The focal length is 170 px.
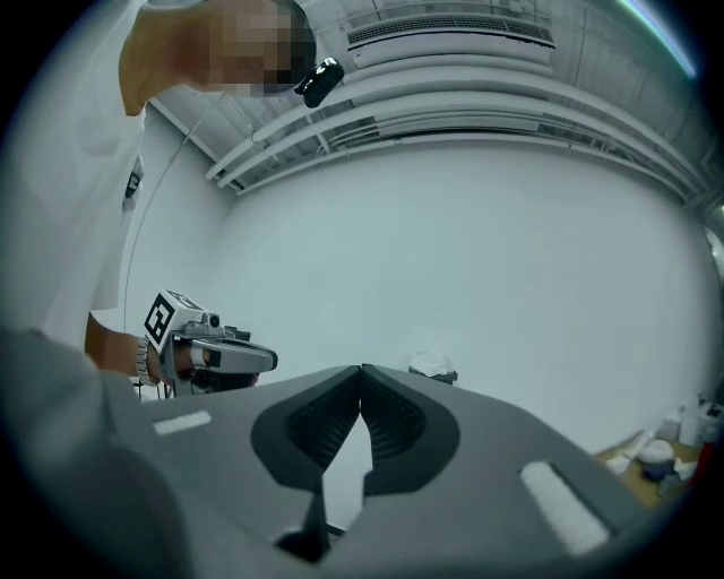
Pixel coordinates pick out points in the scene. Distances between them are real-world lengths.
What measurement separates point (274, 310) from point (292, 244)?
0.465m

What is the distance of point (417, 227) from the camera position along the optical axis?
85.0 centimetres

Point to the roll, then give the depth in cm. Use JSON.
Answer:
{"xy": [430, 363], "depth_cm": 55.7}

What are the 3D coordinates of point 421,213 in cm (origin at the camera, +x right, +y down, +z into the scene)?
(32.3, -40.6, 87.3)

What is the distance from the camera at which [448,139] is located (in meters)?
0.912

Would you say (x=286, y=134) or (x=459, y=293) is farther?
(x=286, y=134)

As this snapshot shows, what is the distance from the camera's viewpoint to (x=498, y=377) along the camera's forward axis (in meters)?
0.522

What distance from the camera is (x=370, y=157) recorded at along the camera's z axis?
118.4 centimetres

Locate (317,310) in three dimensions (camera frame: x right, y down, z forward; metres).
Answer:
(-0.242, 0.127, 0.886)

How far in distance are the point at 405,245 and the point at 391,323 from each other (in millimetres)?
396

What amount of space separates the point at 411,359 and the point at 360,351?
22.6 cm

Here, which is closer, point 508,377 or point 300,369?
point 508,377

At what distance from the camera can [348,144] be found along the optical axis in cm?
122.3

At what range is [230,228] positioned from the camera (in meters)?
1.635

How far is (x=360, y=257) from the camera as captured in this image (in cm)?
90.4

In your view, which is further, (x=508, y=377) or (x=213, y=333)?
(x=508, y=377)

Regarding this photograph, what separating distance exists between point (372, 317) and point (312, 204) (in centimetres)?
98.3

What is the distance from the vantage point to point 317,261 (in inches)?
39.22
